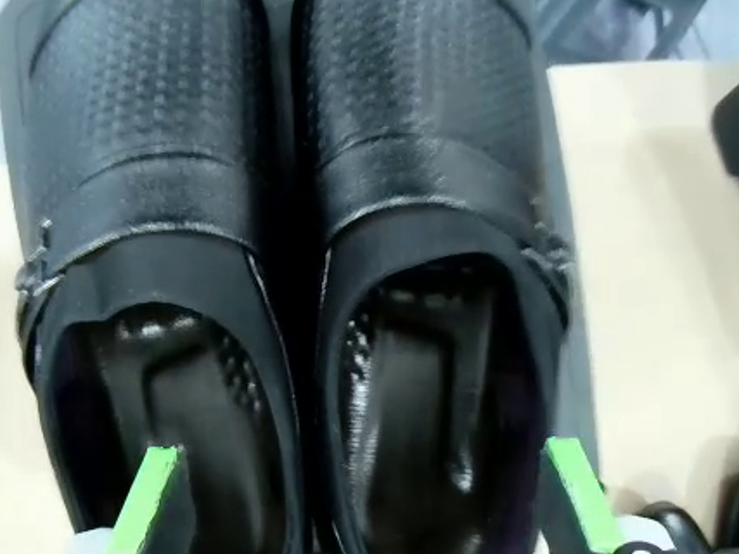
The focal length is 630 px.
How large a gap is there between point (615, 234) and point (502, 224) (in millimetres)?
227

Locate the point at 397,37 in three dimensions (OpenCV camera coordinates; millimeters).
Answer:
(8, -66, 165)

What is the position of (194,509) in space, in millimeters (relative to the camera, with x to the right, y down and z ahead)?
(-40, 53, 134)

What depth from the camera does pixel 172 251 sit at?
0.13m

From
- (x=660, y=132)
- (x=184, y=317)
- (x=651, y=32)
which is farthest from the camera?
(x=651, y=32)

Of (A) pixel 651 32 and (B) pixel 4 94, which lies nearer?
(B) pixel 4 94

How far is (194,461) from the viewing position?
0.441 feet

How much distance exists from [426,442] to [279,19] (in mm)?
150

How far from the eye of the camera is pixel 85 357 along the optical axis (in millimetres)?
125

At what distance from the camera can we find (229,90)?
0.523ft

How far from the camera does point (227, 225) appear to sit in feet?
0.45

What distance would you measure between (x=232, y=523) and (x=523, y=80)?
0.477 ft

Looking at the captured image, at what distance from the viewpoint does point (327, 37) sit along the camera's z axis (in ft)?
0.56

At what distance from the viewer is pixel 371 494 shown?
14.2cm

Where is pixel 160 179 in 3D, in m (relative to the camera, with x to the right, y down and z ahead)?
(-0.049, -0.023, 0.140)

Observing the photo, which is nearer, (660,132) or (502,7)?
(502,7)

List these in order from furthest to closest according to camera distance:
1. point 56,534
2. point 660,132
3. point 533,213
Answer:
1. point 660,132
2. point 56,534
3. point 533,213

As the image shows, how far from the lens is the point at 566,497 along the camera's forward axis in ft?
0.38

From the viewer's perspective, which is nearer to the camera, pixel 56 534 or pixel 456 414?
pixel 456 414

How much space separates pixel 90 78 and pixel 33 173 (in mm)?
31

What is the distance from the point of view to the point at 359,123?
15.8 cm

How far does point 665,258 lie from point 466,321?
24.8 cm

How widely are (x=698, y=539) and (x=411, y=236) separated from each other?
254 millimetres
